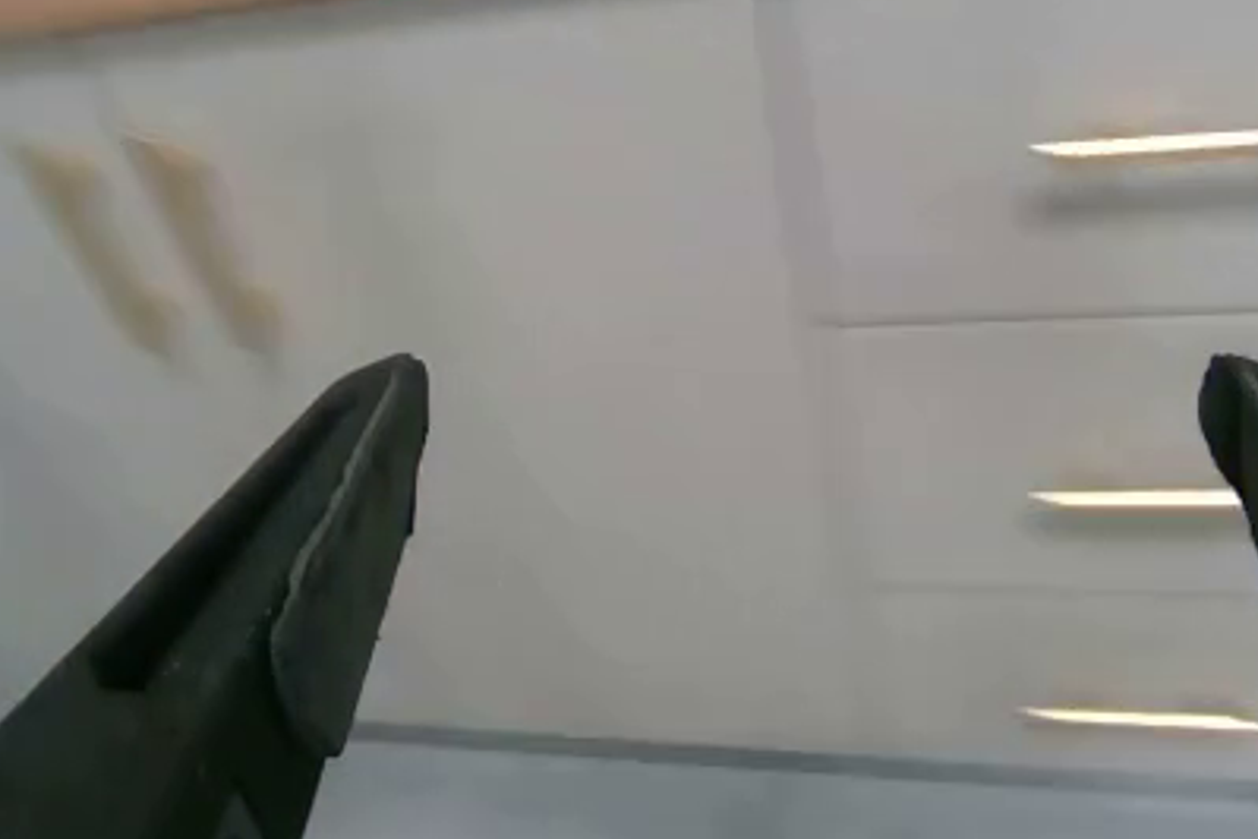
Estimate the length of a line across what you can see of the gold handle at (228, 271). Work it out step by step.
Actual size ≈ 14.3 cm
Edge pixels: (160, 141), (266, 345)
Size in the image = √((266 - 160)² + (345 - 141)²) = 230 px
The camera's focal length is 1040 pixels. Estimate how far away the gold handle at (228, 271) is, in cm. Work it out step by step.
Distance = focal length × actual size / size in the image = 1040 × 14.3 / 230 = 64.7 cm
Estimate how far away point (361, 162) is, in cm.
58.1
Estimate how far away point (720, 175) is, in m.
0.552
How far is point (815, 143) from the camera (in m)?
0.532
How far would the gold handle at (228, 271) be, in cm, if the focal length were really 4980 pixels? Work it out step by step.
Distance = focal length × actual size / size in the image = 4980 × 14.3 / 230 = 309.6 cm
